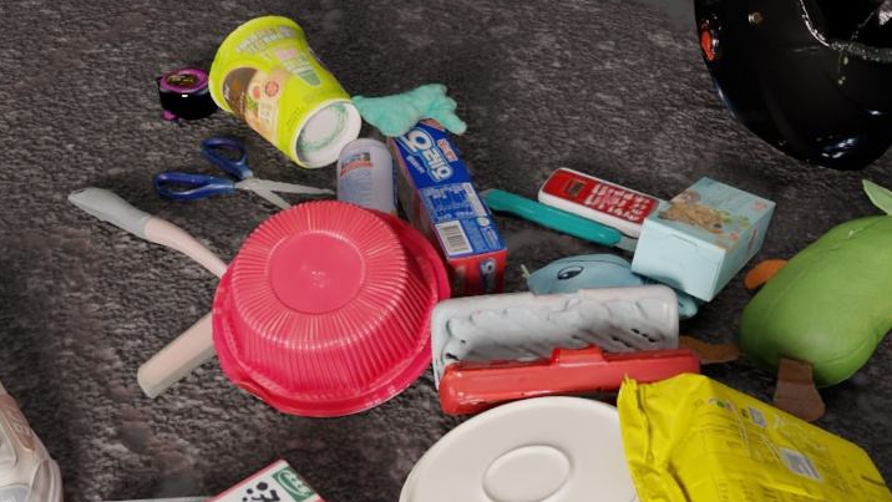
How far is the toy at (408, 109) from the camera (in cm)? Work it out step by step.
Edges: (356, 108), (456, 106)
Physical size parallel to the image plane ≈ 9.3 cm
Size in the image = √((456 - 356)² + (108 - 106)²) = 100 px
Focal length ≈ 1140 px
Distance from the camera = focal length × physical size / size in the image = 1140 × 9.3 / 100 = 106.0 cm
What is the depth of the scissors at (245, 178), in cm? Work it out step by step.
Edges: (153, 178), (331, 190)
Physical size parallel to the image plane ≈ 16.6 cm
Size in the image = √((331 - 153)² + (190 - 178)²) = 178 px
Distance from the camera = focal length × physical size / size in the image = 1140 × 16.6 / 178 = 106.3 cm
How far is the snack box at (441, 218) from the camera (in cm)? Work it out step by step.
Edges: (405, 132), (488, 294)
Physical size parallel to the image plane ≈ 16.5 cm
Size in the image = √((488 - 405)² + (294 - 132)²) = 182 px
Distance from the camera = focal length × physical size / size in the image = 1140 × 16.5 / 182 = 103.4 cm
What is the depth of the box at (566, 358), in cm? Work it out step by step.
Edges: (432, 358), (679, 319)
Physical size parallel to the image plane ≈ 19.6 cm
Size in the image = √((679 - 432)² + (358 - 319)²) = 250 px
Distance from the camera = focal length × physical size / size in the image = 1140 × 19.6 / 250 = 89.4 cm
